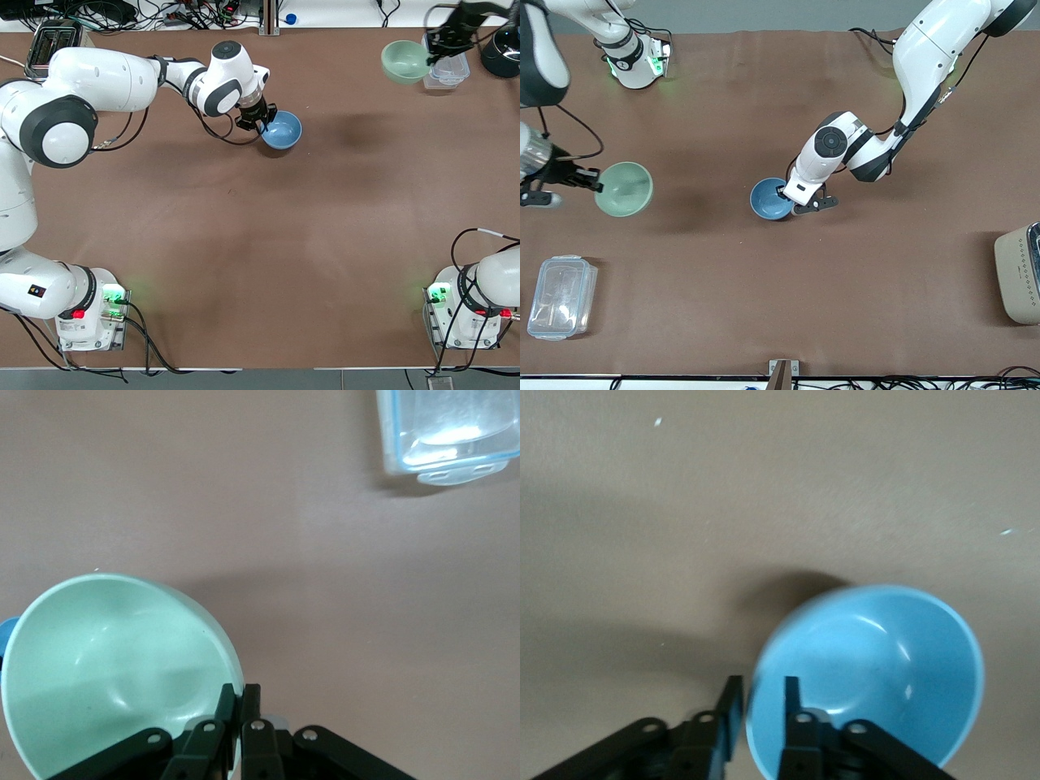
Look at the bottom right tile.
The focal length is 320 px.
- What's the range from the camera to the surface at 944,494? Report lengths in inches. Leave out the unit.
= 7.9
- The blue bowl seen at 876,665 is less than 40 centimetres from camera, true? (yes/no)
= Yes.
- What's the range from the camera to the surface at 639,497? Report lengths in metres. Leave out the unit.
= 0.167
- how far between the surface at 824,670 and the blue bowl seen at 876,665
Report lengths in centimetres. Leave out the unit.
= 3.5
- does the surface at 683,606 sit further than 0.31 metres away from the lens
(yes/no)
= No.
